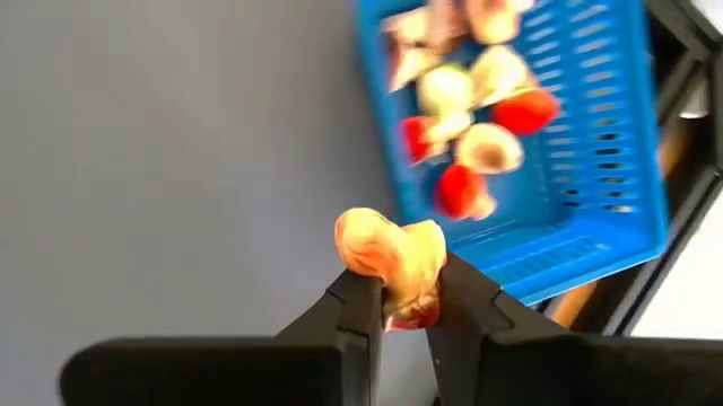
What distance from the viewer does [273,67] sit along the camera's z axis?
18.2cm

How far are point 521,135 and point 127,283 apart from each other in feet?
0.70

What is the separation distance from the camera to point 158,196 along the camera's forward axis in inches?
6.96

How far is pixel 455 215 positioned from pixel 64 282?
0.19 m

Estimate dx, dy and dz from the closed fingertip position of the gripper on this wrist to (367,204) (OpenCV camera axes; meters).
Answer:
(-0.007, -0.018, 0.089)

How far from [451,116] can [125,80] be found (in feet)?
0.50

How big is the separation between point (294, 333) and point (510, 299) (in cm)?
4.1

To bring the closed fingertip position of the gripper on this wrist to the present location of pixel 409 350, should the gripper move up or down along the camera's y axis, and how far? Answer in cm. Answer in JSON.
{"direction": "down", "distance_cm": 6.6}

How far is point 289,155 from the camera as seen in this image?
0.616 ft

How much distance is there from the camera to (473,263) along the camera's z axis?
0.19 m

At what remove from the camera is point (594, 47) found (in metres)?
0.17

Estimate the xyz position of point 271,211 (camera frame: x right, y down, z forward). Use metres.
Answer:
(-0.046, 0.004, 0.189)

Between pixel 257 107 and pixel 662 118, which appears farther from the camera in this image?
pixel 662 118

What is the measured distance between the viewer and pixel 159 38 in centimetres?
17.0

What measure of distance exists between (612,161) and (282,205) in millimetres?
163

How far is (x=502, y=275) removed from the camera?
0.17m

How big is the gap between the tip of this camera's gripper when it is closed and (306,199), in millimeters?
94

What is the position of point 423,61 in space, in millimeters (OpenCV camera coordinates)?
(28, -66, 171)

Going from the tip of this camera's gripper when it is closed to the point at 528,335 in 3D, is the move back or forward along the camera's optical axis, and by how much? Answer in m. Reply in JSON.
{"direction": "back", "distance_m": 0.051}

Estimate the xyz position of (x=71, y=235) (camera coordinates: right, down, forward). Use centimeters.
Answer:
(-13.5, 1.4, 17.1)

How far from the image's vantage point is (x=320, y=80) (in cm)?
18.7

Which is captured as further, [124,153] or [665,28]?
[665,28]

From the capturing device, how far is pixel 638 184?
0.17m

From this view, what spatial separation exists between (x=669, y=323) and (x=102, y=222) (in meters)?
0.33
